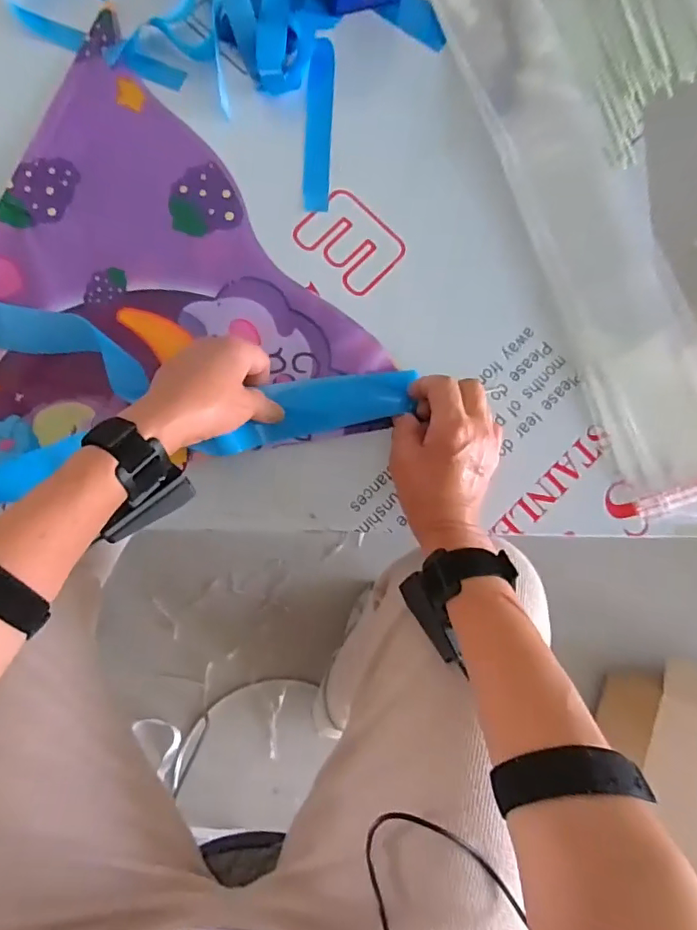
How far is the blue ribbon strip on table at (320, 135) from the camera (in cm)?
50.4
